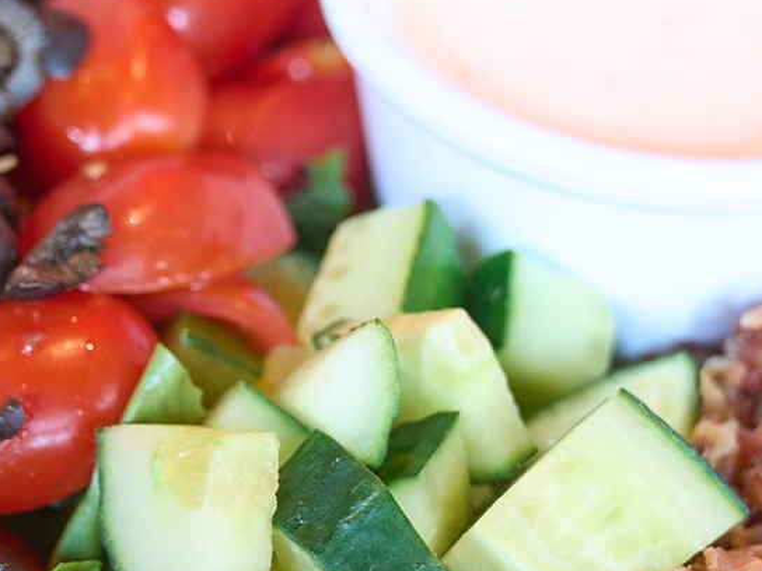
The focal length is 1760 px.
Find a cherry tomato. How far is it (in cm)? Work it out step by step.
Pixel: (172, 221)
Edges: (23, 224), (287, 220)
Span in pixels = √((287 − 23)² + (224 − 220)²) = 264 px
Real span ≈ 2.8 cm
Distance from the camera = focal length × real span / span in pixels = 1760 × 2.8 / 264 = 18.7 cm
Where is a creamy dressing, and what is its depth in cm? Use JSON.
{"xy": [654, 32], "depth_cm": 19.5}
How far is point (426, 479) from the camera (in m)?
0.160
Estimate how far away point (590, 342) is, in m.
0.187
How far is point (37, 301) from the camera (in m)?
0.179
